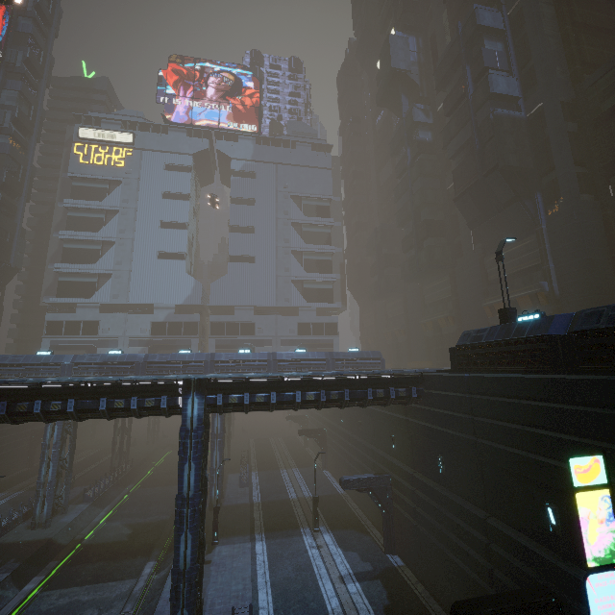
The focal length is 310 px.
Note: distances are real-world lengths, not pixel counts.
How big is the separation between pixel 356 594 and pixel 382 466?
310 inches

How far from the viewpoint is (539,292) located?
25.9 meters

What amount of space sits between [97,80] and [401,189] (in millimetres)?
81496

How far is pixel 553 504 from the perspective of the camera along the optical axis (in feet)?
34.3

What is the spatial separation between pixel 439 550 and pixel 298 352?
19389 mm

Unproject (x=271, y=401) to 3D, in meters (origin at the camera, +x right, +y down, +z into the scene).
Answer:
(-1.86, 4.84, 15.88)

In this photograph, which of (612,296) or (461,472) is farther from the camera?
(612,296)

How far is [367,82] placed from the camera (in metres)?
68.2

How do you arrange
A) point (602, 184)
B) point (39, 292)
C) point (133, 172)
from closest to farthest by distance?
point (602, 184) → point (133, 172) → point (39, 292)

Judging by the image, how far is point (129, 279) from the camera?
5397 cm

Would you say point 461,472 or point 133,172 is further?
point 133,172

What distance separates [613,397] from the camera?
8617 mm

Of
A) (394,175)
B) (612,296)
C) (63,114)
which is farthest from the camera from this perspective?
(63,114)

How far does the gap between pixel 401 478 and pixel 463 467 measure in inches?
260

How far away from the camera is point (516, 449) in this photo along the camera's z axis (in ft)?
38.8

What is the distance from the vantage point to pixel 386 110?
5834 cm

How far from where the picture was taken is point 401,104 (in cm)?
4472

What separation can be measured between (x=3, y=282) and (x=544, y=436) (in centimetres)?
7067

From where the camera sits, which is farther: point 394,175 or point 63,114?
point 63,114

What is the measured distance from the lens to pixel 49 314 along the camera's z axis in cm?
5044

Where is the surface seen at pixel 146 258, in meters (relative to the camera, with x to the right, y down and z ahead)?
(-28.92, -8.89, 55.25)

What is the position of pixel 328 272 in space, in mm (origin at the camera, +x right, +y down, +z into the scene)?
(4164, -7068, 61969)

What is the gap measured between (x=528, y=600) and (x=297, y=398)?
35.7 ft
